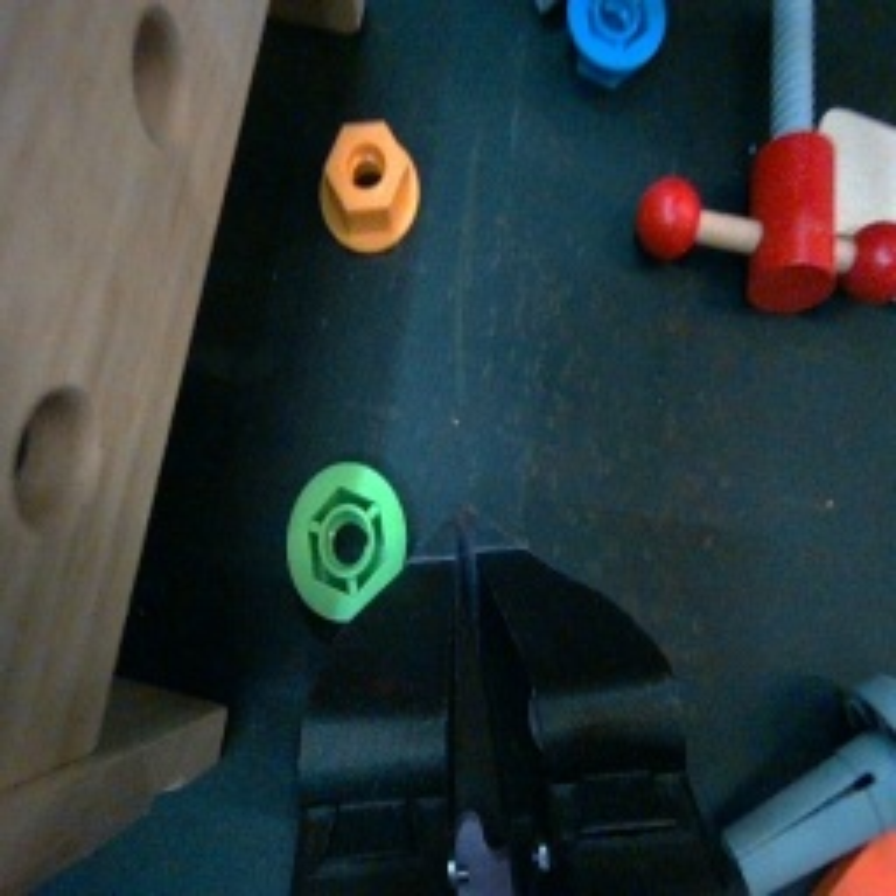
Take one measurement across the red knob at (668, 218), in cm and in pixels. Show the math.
Real size ≈ 1.8 cm
Edges: (638, 218), (698, 218)
Size in pixels = 698 - 638 = 60 px
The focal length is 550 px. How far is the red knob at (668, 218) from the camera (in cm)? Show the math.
Depth = focal length * real size / size in pixels = 550 * 1.8 / 60 = 16.5 cm
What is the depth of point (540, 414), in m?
0.18
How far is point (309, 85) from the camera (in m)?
0.20
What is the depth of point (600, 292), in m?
0.18
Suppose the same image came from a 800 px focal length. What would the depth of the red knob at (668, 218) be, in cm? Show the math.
Depth = focal length * real size / size in pixels = 800 * 1.8 / 60 = 24.0 cm
